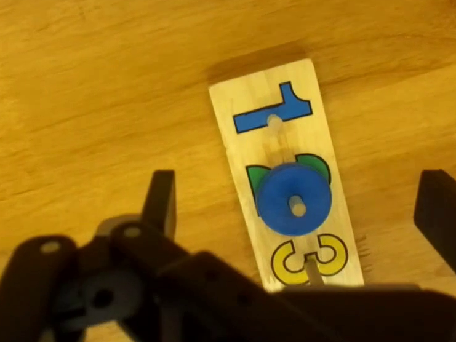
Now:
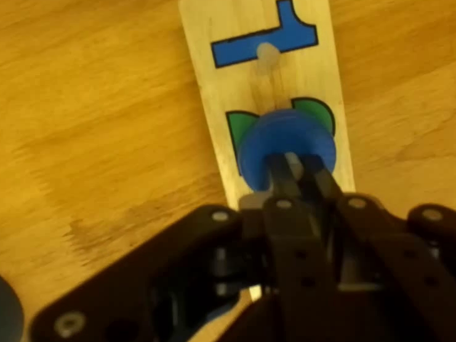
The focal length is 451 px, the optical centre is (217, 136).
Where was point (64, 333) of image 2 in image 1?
on the gripper
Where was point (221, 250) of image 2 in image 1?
on the gripper
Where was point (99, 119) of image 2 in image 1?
[183, 215]
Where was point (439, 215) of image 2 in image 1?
on the gripper
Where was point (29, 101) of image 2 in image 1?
[129, 195]
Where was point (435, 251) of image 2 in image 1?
on the gripper
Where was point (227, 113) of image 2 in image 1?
moved
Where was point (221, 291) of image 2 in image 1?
on the gripper
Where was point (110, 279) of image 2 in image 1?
on the gripper
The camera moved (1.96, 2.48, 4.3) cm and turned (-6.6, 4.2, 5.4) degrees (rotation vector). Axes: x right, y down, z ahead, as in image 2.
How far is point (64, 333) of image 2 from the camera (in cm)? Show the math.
Match in image 1: it moves with the camera, so can't triangulate
Estimated depth: about 8.0 cm
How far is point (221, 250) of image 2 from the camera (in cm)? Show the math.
Match in image 1: it moves with the camera, so can't triangulate
Estimated depth: about 11.6 cm
